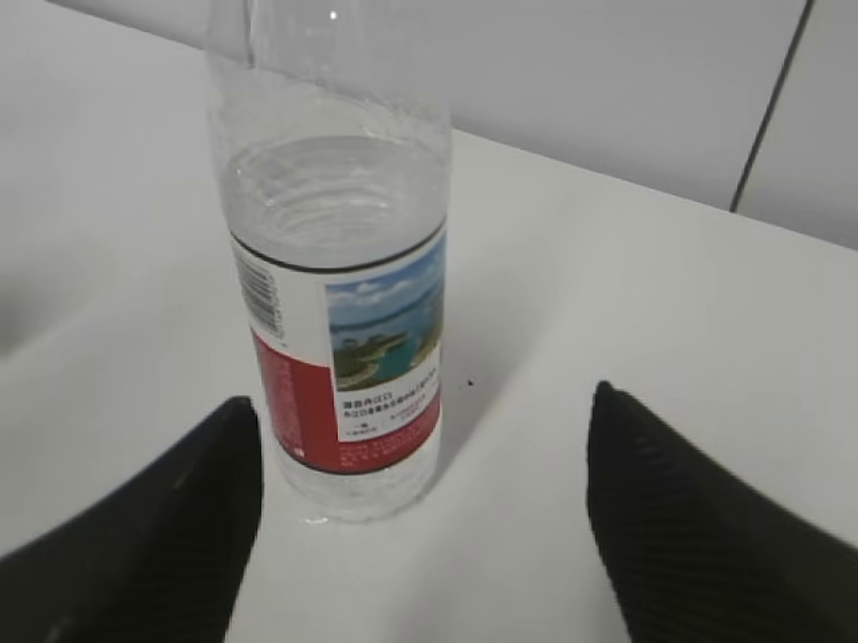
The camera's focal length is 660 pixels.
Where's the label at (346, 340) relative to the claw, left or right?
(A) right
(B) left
B
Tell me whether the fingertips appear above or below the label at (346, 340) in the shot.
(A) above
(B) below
B
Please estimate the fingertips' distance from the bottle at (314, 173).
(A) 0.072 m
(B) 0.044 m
A
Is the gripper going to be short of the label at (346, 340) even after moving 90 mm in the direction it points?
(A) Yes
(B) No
B
